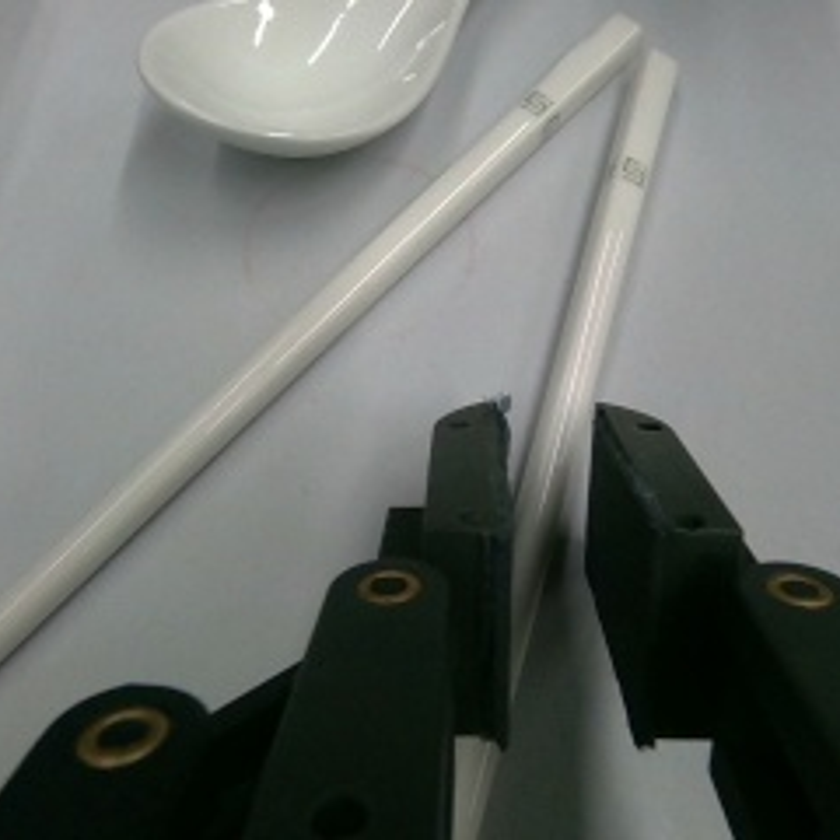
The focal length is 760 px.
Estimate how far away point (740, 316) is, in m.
0.13
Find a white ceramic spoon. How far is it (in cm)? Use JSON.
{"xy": [295, 75], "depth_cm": 13.6}
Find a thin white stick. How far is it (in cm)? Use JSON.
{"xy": [589, 64], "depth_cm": 15.3}
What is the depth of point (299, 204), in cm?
13.6
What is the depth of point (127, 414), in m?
0.12
